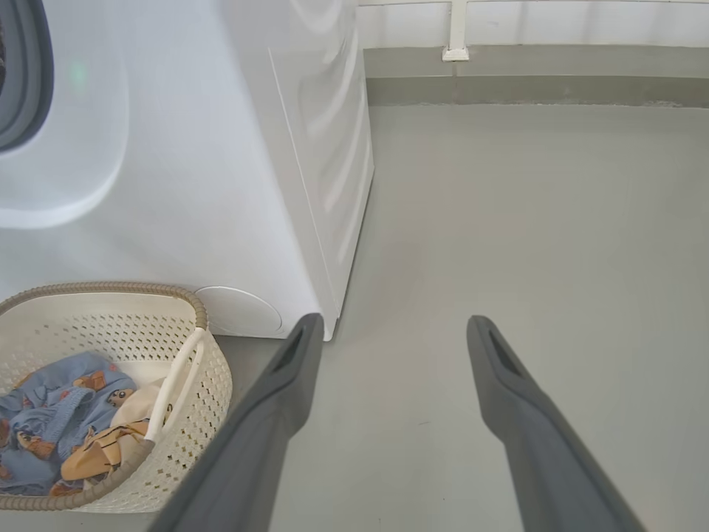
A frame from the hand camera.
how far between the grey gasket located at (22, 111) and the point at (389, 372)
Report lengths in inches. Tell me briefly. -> Approximately 17 in.
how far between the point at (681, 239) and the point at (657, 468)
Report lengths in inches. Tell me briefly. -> Approximately 15 in.
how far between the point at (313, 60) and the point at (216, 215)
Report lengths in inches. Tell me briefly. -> Approximately 7 in.
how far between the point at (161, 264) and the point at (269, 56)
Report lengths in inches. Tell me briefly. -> Approximately 10 in.
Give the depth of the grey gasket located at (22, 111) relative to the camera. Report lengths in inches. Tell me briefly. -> Looks like 12 in.
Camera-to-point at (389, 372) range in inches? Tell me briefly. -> Estimated at 18 in.
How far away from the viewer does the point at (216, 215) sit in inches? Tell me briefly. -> Close to 13 in.
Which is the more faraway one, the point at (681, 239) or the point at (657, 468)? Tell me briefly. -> The point at (681, 239) is more distant.
